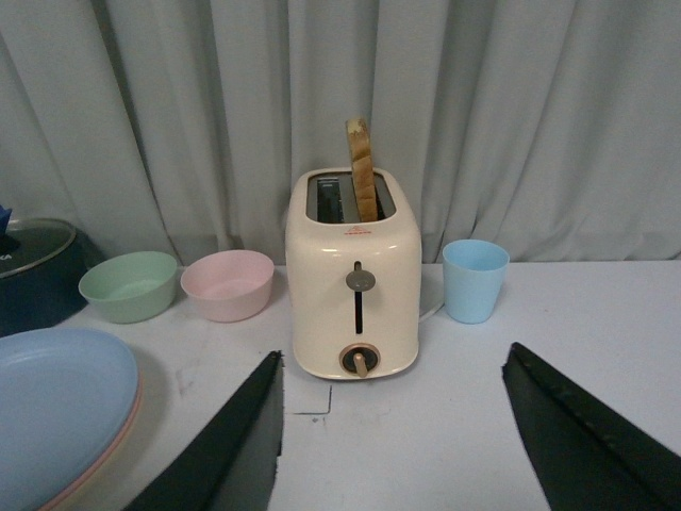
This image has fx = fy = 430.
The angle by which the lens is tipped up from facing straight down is 62 degrees.
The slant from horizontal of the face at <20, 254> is 2 degrees.
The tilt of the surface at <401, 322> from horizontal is 89 degrees.
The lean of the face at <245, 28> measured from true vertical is 4 degrees.
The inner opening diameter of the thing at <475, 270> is 7 centimetres.
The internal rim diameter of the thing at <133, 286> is 11 centimetres.
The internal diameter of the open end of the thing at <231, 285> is 11 centimetres.
